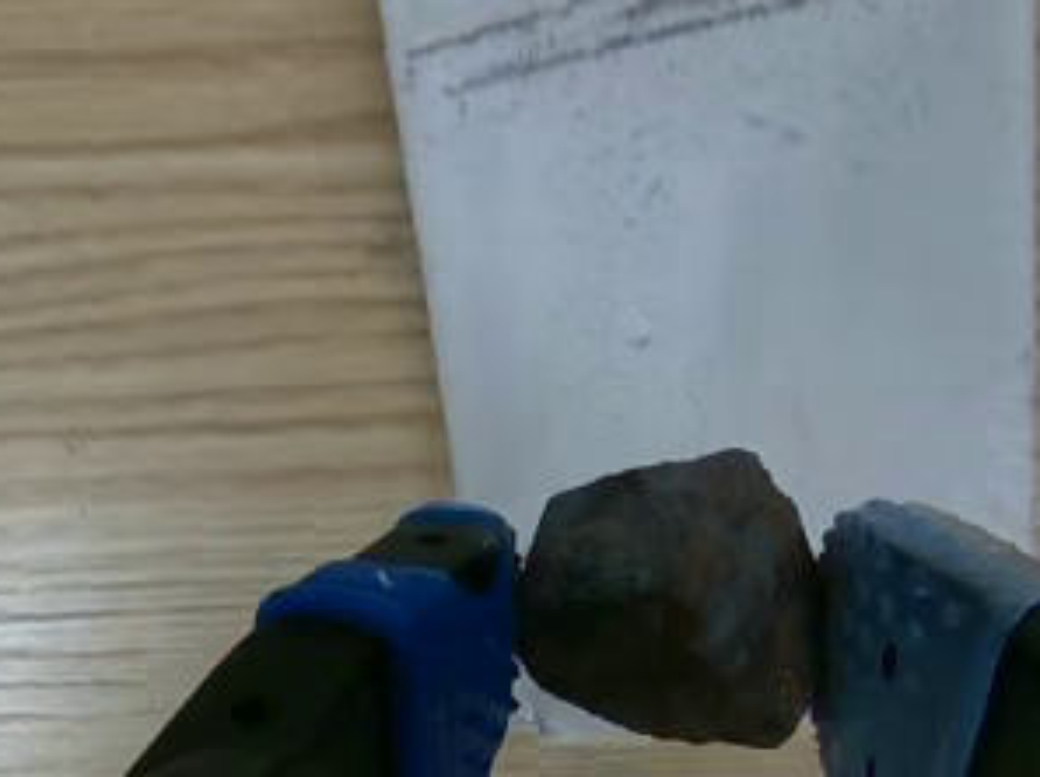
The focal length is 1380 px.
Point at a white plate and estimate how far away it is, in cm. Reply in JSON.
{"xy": [716, 166], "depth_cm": 13.4}
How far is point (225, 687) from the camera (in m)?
0.106
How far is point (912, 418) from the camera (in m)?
0.142
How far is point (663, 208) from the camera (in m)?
0.136
